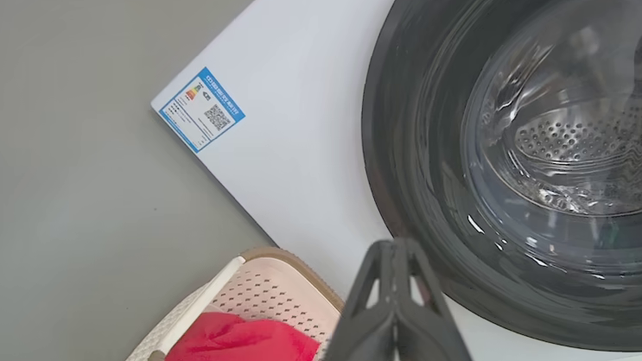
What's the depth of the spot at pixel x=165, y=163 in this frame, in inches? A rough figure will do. Approx. 23in
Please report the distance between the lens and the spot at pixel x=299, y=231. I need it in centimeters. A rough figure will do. Approx. 59cm
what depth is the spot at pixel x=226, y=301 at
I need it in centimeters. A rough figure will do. Approx. 53cm
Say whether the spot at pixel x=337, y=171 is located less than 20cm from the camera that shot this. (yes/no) No
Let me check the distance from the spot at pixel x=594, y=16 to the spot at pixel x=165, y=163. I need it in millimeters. Approx. 508mm
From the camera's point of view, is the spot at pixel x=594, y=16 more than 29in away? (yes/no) No
